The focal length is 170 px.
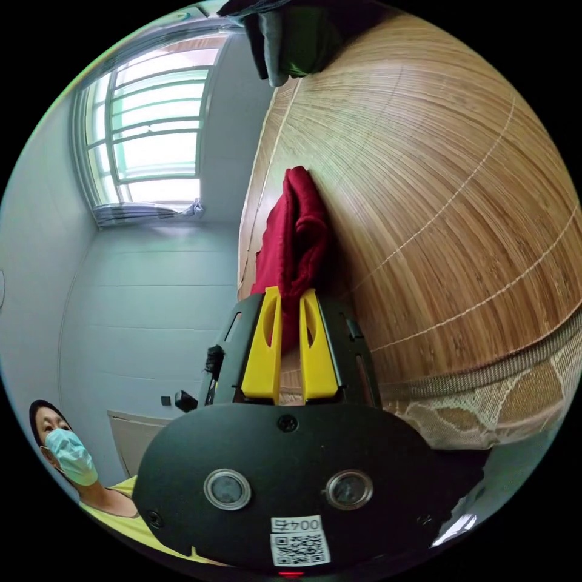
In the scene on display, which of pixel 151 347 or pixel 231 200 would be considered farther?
pixel 231 200

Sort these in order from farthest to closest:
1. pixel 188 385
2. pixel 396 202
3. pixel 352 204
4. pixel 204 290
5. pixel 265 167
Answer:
1. pixel 204 290
2. pixel 188 385
3. pixel 265 167
4. pixel 352 204
5. pixel 396 202

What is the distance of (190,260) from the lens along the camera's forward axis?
2.251 metres

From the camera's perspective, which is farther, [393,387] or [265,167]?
[265,167]

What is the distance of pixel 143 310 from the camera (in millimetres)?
1724

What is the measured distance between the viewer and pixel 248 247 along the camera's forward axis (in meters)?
1.134

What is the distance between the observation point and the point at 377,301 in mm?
167

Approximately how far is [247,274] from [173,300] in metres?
1.448

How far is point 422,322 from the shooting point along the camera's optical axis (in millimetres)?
116

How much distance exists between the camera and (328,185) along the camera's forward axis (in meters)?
0.254

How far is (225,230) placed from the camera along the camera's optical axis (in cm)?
267.7

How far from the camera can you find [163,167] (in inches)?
66.55

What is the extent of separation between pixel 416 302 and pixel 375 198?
0.410ft

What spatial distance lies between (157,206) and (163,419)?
308.7 centimetres

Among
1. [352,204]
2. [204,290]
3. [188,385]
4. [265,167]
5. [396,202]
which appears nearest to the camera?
[396,202]

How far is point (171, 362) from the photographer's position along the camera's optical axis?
1637 millimetres

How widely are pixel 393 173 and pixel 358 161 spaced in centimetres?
7.3

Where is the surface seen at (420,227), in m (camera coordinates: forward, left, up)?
(0.115, -0.114, 0.060)

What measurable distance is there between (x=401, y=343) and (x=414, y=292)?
0.049 meters

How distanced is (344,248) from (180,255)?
2.734 meters

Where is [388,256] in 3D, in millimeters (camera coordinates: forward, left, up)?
(153, -99, 41)

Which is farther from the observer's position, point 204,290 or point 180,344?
point 204,290

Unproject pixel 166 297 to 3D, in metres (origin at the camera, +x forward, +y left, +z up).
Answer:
(1.919, 1.684, -0.016)
